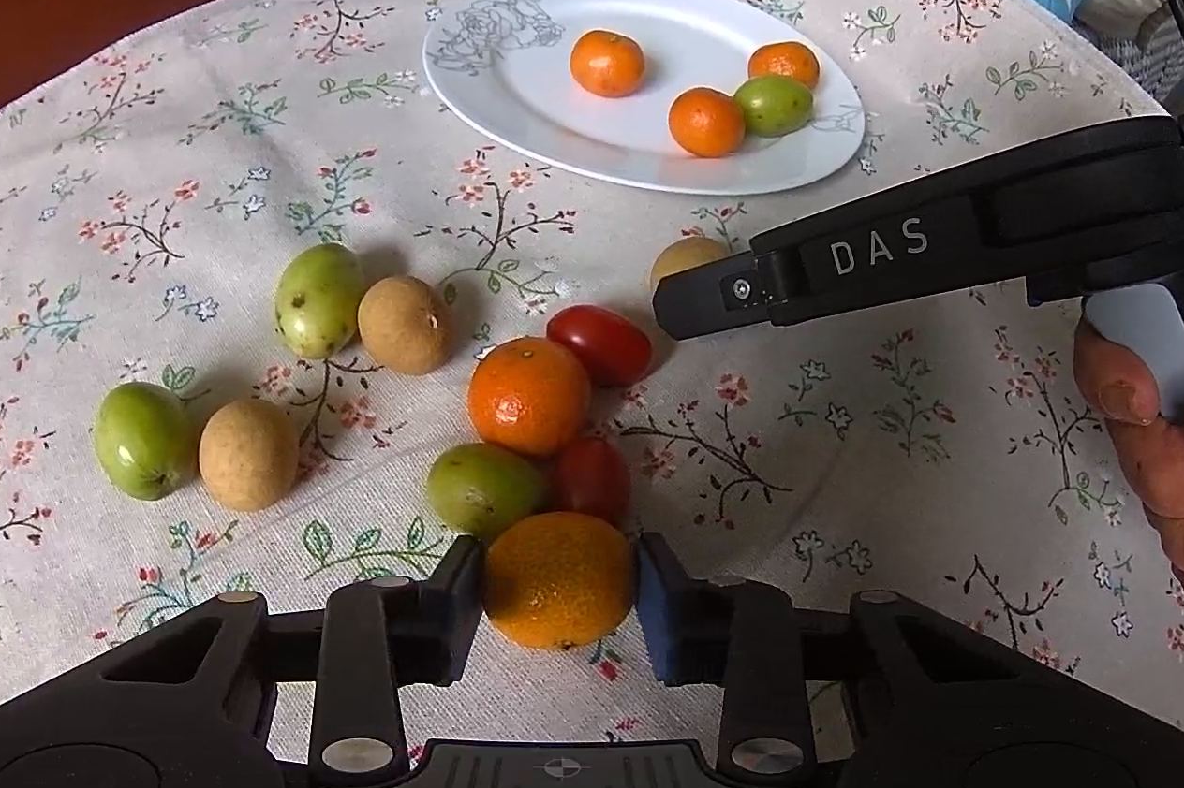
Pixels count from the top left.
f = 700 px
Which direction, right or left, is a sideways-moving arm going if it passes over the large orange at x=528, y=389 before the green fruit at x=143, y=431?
left
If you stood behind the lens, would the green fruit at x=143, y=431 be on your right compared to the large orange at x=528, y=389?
no
